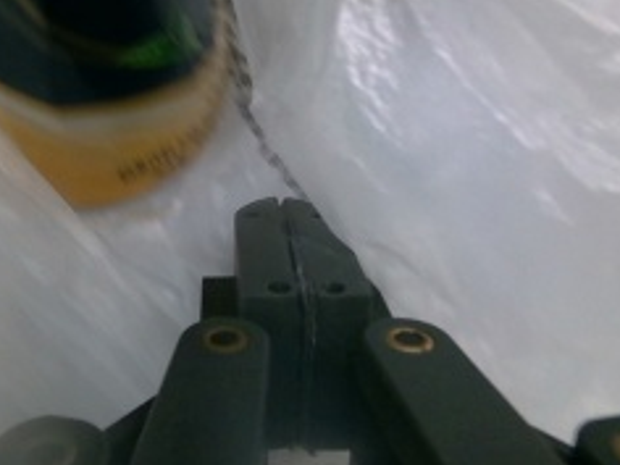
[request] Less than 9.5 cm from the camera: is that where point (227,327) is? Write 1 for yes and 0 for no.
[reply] 1
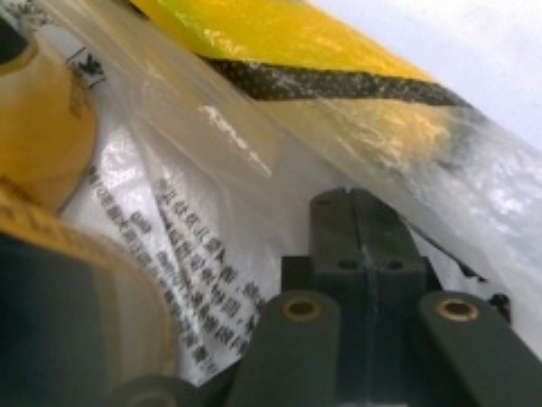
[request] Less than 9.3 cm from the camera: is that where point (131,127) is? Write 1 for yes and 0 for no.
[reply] 0
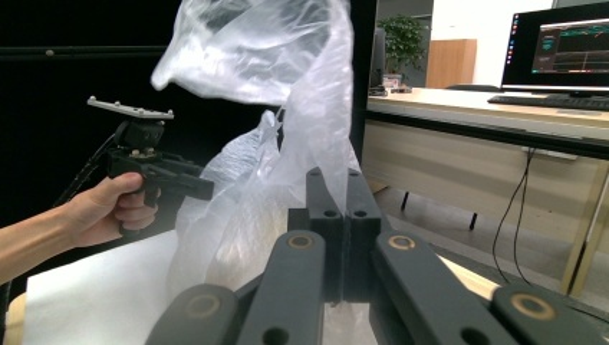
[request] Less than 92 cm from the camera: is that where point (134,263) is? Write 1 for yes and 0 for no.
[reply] 1
